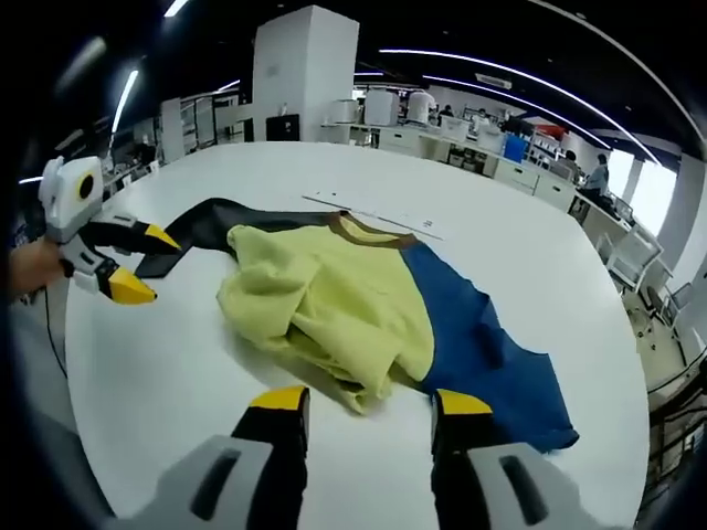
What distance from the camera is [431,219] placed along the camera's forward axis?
39.9cm

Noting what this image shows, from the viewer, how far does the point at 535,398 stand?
0.481 ft

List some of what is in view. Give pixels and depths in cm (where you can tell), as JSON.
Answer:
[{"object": "strip", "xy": [373, 215], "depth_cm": 38.8}, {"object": "garment", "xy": [354, 293], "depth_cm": 21.2}, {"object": "table", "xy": [166, 364]}]

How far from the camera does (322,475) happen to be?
116 millimetres

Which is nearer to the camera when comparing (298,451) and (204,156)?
(298,451)

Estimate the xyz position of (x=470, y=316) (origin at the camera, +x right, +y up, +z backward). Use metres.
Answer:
(0.110, -0.036, -0.230)

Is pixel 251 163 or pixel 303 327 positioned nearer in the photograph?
pixel 303 327

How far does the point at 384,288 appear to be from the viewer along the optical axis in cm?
25.1

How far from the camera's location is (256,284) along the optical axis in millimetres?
169

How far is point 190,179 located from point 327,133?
7.872 feet

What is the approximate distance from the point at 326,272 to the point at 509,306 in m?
0.221

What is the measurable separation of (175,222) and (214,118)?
6784 mm

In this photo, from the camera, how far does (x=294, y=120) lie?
2.035 metres

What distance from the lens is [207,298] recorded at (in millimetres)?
224

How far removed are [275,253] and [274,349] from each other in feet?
0.303

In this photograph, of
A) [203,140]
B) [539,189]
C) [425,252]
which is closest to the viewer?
[425,252]

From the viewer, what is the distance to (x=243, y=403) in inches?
5.83

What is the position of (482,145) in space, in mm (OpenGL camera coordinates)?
(1073, 1275, -1691)
